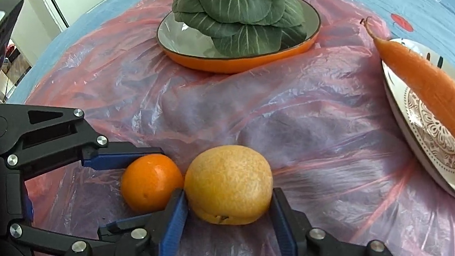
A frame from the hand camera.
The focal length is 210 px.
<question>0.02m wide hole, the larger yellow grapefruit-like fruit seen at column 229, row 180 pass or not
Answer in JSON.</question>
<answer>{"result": false}</answer>
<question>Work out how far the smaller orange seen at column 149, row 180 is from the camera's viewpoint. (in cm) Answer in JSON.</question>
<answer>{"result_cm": 11.1}</answer>
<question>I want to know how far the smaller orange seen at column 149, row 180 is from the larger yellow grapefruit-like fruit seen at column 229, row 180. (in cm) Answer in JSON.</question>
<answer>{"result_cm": 4.7}</answer>
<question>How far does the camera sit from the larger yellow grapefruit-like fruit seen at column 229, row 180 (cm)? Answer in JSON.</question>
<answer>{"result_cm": 9.7}</answer>
